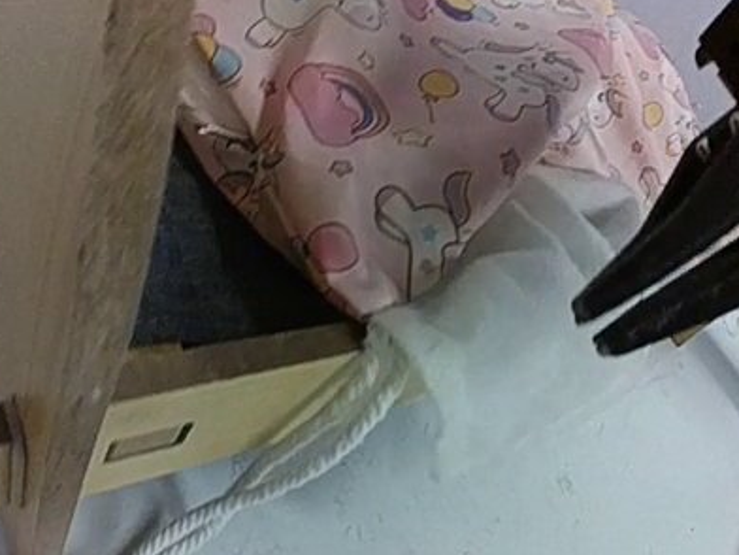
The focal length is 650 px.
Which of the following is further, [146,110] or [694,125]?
[694,125]

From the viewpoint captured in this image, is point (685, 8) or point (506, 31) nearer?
point (506, 31)

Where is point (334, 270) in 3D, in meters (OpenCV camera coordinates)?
(-0.009, -0.002, 0.170)

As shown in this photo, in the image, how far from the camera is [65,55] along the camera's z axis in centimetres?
7.0

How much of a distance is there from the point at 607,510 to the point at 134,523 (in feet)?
0.80

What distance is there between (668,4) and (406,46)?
0.59 meters

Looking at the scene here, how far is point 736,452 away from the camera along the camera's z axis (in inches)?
16.90

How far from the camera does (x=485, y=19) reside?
24.7 cm

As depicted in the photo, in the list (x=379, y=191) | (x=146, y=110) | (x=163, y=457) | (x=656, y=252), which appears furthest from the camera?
(x=379, y=191)

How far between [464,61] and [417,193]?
70mm

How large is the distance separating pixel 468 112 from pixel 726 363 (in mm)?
442

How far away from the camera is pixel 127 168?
6.7cm

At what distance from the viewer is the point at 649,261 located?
133mm

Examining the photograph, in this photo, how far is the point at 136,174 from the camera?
6.8 centimetres

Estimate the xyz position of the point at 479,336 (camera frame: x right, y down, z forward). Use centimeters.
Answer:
(3.0, 1.6, 17.4)

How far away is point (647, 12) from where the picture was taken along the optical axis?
66.2cm

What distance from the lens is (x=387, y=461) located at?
0.880ft
